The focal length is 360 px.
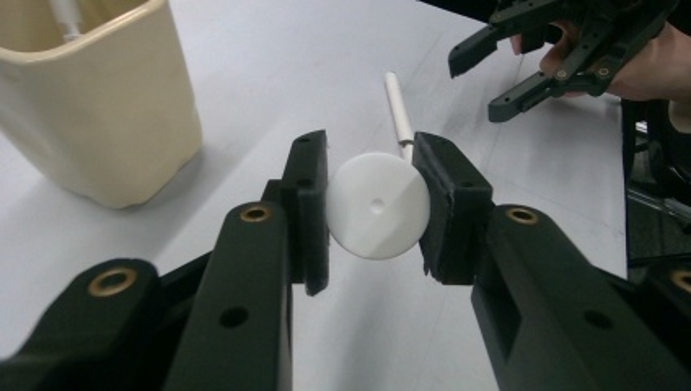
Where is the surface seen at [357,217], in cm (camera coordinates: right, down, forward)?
(0.3, 0.6, 10.0)

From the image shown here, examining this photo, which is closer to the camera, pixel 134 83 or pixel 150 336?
pixel 150 336

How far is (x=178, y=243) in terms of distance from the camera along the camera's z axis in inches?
8.29

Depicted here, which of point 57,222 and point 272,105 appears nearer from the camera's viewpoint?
point 57,222

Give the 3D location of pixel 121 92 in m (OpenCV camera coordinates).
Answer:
(-0.106, -0.049, 0.166)

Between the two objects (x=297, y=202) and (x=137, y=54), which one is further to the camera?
(x=137, y=54)

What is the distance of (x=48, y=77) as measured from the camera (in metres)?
0.138

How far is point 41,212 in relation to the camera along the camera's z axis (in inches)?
8.35

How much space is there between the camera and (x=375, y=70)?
1.122ft

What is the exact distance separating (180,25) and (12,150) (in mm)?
188

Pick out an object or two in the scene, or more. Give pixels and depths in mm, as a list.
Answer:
- small white round cap [377, 206]: 100 mm
- stick [398, 111]: 292 mm
- cup [98, 114]: 161 mm

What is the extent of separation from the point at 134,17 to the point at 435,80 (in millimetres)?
265

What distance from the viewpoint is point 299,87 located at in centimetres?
31.2

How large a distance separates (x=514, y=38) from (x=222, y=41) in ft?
0.859

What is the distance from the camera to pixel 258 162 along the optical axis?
0.255 metres

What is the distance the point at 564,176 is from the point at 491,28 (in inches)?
5.20

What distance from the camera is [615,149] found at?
0.317 m

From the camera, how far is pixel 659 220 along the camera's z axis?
3.971 ft
